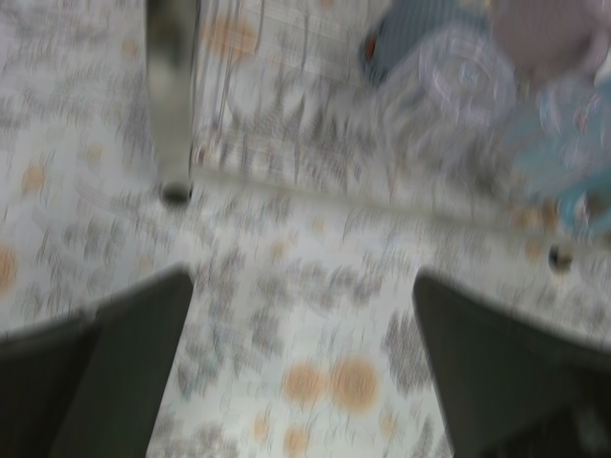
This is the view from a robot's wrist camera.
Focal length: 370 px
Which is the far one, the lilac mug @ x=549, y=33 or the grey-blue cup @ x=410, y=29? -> The lilac mug.
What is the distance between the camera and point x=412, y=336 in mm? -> 308mm.
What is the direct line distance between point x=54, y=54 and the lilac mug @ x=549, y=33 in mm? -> 407mm.
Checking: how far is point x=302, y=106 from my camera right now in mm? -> 336mm.
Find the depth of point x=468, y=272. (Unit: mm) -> 344mm.
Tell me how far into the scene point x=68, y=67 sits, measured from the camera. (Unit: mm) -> 279mm.
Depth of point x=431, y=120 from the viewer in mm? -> 213mm.
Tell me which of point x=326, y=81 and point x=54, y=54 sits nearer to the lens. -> Point x=54, y=54.
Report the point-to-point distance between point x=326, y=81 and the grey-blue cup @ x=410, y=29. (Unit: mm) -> 113mm.
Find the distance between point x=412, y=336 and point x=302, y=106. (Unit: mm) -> 223mm.
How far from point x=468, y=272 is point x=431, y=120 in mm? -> 182mm.
